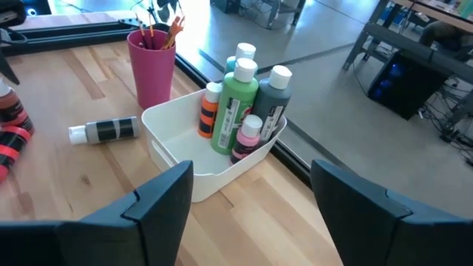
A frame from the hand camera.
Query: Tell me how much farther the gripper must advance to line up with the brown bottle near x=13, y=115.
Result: About 21.9 cm
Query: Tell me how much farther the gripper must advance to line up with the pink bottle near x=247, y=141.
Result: About 22.2 cm
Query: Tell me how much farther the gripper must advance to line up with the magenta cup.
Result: About 30.1 cm
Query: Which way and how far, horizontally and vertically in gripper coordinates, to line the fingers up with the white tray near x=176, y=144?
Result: Left: 11.1 cm, then down: 10.9 cm
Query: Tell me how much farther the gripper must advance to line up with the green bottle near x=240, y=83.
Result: About 23.0 cm
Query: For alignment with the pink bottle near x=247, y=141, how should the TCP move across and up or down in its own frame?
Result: Right: 0.6 cm, then down: 8.0 cm
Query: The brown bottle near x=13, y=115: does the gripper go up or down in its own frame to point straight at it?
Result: Down
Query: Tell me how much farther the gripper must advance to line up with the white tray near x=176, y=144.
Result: About 27.7 cm
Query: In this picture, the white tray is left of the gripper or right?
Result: Left
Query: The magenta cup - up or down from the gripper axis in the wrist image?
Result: Up
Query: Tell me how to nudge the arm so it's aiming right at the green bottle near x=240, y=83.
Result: Left: 0.4 cm, then up: 0.1 cm
